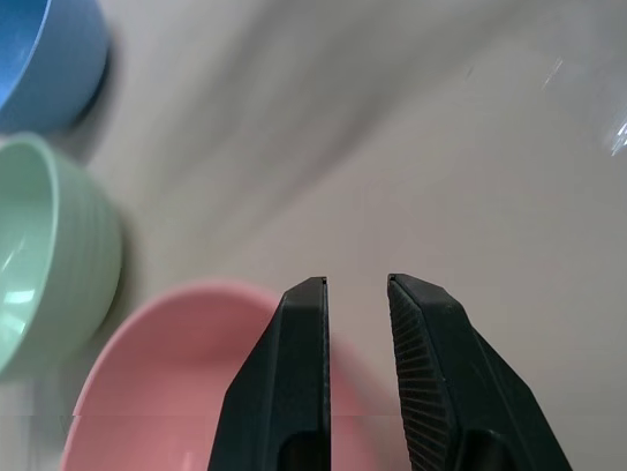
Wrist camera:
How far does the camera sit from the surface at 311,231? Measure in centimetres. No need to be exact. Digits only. 20
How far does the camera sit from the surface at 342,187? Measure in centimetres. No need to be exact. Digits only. 20
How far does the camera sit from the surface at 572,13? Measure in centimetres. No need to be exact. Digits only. 16
